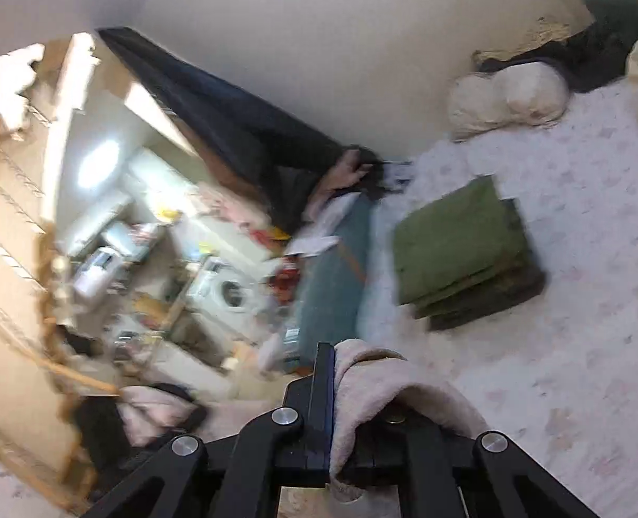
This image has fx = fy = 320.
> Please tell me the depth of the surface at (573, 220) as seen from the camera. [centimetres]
around 52 cm
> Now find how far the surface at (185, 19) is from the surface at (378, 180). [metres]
around 1.23 m
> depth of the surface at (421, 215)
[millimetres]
around 642 mm
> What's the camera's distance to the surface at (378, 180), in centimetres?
around 134 cm
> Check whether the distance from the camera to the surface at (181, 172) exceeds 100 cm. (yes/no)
yes
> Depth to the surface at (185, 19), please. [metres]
around 1.13 m
